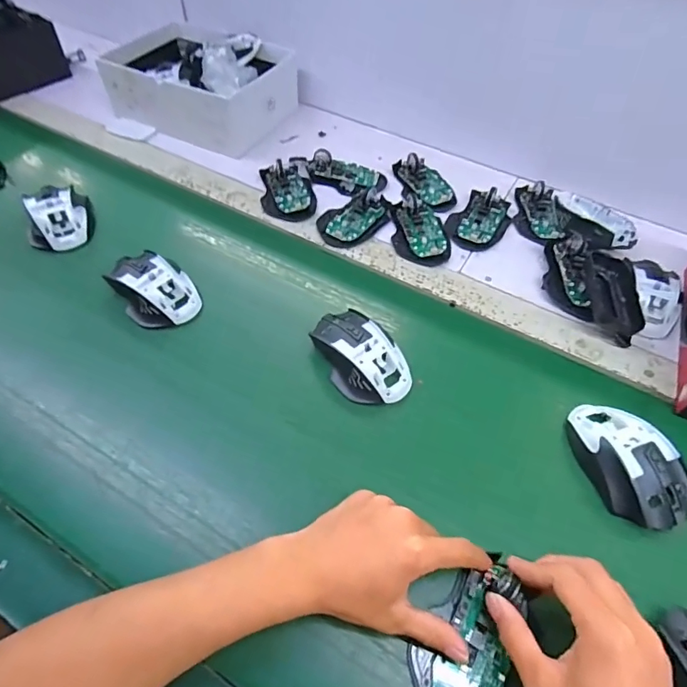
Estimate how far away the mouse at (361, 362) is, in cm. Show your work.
Edges: (341, 312), (387, 404)
Physical span ≈ 10.3 cm
Apparent span = √((387 - 341)² + (404 - 312)²) = 103 px
Focal length ≈ 450 px
Distance = focal length · physical span / apparent span = 450 · 10.3 / 103 = 45.0 cm
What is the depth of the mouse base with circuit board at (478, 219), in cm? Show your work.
Edges: (501, 197), (457, 245)
Physical span ≈ 8.7 cm
Apparent span = √((501 - 457)² + (245 - 197)²) = 65 px
Distance = focal length · physical span / apparent span = 450 · 8.7 / 65 = 60.2 cm
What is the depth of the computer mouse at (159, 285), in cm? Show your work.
Edges: (130, 256), (176, 327)
Physical span ≈ 9.2 cm
Apparent span = √((176 - 130)² + (327 - 256)²) = 85 px
Distance = focal length · physical span / apparent span = 450 · 9.2 / 85 = 48.7 cm
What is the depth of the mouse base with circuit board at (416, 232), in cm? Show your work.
Edges: (404, 189), (441, 264)
Physical span ≈ 10.9 cm
Apparent span = √((441 - 404)² + (264 - 189)²) = 84 px
Distance = focal length · physical span / apparent span = 450 · 10.9 / 84 = 58.4 cm
